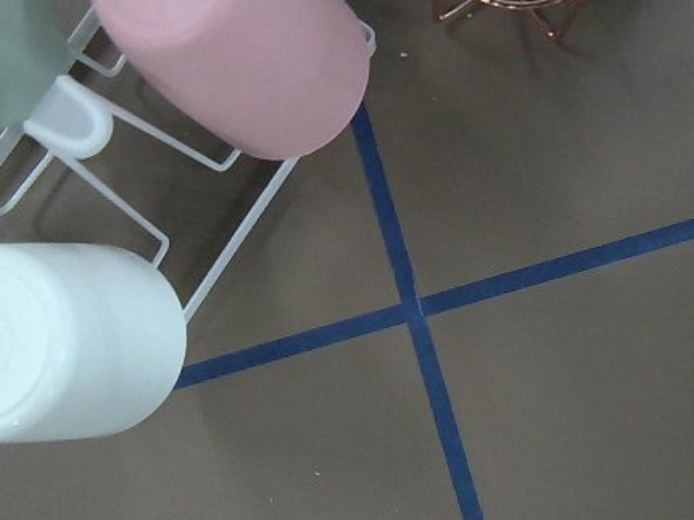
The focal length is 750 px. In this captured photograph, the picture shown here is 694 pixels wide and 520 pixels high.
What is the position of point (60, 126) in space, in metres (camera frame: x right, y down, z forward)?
(-0.085, -0.040, 0.230)

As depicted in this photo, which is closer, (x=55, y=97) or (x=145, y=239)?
(x=55, y=97)

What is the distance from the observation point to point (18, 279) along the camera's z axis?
22.2 centimetres

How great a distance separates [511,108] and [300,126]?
13.1 cm

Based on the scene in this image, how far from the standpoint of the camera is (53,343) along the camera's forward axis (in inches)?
8.65

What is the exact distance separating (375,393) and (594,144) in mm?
165

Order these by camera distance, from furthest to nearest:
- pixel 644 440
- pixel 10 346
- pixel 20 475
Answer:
1. pixel 20 475
2. pixel 644 440
3. pixel 10 346

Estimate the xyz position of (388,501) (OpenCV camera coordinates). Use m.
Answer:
(0.020, 0.117, 0.359)

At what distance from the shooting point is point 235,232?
0.380 metres

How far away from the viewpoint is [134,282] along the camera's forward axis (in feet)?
0.894

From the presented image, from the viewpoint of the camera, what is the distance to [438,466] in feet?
1.177

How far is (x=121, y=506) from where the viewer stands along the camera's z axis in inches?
14.54

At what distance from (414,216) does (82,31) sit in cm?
19.2

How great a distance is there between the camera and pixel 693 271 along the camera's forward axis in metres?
0.359

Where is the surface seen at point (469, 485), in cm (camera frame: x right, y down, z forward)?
(5.9, 10.9, 35.7)

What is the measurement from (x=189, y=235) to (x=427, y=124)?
132mm

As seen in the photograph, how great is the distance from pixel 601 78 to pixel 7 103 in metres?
0.272

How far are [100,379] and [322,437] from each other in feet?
0.493

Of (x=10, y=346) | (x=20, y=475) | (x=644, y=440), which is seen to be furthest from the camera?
(x=20, y=475)

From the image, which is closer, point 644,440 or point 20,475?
point 644,440

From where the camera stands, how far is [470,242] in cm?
37.0

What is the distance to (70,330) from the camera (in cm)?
22.3

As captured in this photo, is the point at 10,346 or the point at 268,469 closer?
the point at 10,346
